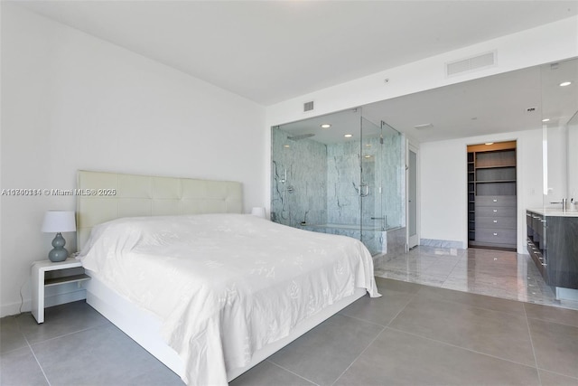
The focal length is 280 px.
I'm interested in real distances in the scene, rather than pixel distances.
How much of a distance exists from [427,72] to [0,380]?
429cm

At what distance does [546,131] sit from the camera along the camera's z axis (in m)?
3.27

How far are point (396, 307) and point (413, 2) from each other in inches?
105

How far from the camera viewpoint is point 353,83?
3.79 m

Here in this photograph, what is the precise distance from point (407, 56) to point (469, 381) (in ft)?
9.93

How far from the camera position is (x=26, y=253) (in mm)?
2510

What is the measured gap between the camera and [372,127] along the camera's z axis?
4.65 metres

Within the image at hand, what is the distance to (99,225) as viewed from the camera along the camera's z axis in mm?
2676

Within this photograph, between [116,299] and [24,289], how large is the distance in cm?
104

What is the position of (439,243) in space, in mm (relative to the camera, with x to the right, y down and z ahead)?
(3232, 1087, 6059)

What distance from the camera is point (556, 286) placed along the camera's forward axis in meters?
2.79

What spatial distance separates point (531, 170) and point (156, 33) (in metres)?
6.35

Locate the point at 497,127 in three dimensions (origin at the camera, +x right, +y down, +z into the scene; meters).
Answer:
(3.69, -1.17, 5.00)

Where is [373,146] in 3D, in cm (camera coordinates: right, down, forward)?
(145, -79, 484)

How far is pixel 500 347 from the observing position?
6.34 feet

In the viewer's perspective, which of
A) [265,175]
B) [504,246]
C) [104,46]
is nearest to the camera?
[104,46]

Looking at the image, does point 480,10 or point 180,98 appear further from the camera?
point 180,98

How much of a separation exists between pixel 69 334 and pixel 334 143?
4.56m

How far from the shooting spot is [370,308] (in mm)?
2619

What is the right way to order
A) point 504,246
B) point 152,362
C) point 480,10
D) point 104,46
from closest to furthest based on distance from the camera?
point 152,362 → point 480,10 → point 104,46 → point 504,246

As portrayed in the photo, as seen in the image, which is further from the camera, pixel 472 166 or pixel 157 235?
pixel 472 166

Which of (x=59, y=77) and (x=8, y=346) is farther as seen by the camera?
(x=59, y=77)

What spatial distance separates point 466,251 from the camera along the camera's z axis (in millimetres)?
5406
